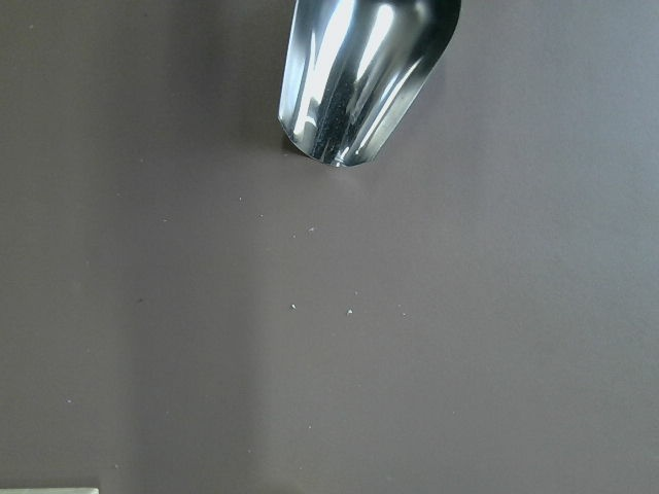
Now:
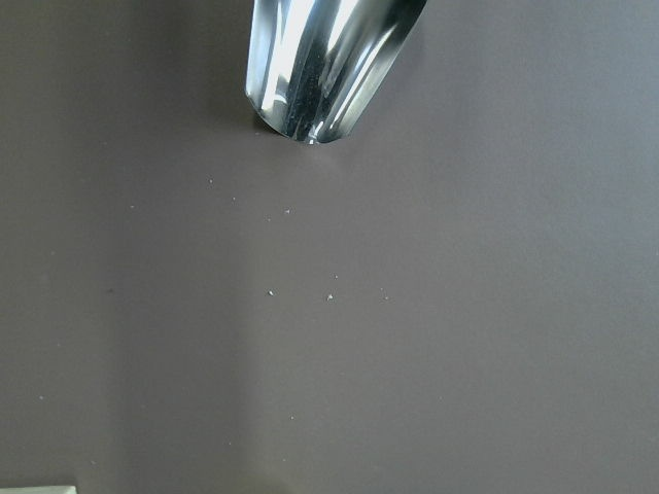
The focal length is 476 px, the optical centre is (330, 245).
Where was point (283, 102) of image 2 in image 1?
[313, 125]
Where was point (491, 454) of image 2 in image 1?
[501, 468]
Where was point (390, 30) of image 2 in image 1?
[416, 62]
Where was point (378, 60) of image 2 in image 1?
[403, 90]
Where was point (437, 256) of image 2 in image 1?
[453, 276]
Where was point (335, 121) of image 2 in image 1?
[361, 146]
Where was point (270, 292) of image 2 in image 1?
[293, 306]
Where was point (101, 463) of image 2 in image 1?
[124, 467]
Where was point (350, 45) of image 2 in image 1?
[378, 76]
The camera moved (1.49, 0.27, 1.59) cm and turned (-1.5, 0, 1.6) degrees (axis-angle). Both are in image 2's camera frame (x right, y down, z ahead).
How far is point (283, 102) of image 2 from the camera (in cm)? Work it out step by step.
Match in image 1: (313, 125)
Lens distortion: small
With the camera's turn undone = (313, 125) rotated by (1.5, 0, -1.6) degrees = (309, 112)
Shift in x = 309 - 283 = 26 px
Pixels from centre = 309 - 330 = -21 px
Depth = (focal length · move right - pixels from centre · move ahead) / shift = (476 · 1.49 - (-21) · 1.59) / 26 = (709.24 - (-33.39)) / 26 = 742.63 / 26 = 28.6 cm
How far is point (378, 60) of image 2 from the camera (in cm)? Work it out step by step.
Match in image 1: (403, 90)
Lens distortion: small
With the camera's turn undone = (403, 90) rotated by (1.5, 0, -1.6) degrees = (399, 74)
Shift in x = 399 - 378 = 21 px
Pixels from centre = 399 - 330 = 69 px
Depth = (focal length · move right - pixels from centre · move ahead) / shift = (476 · 1.49 - 69 · 1.59) / 21 = (709.24 - 109.71) / 21 = 599.53 / 21 = 28.5 cm
